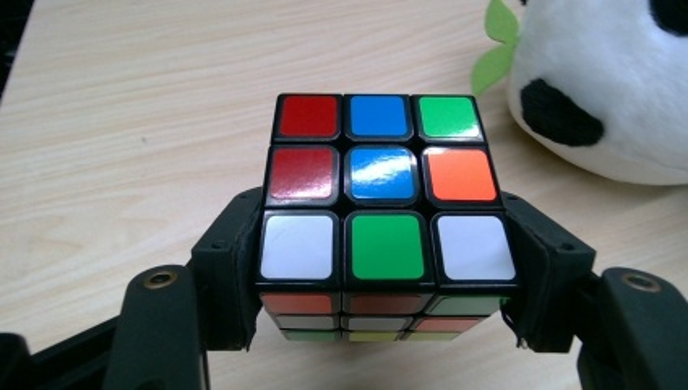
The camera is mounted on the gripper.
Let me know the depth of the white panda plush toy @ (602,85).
150 mm

